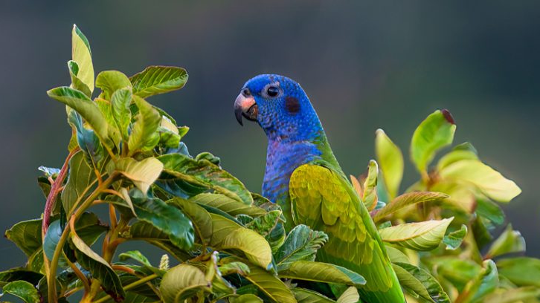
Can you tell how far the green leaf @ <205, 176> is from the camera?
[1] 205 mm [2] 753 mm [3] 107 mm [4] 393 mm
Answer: 2
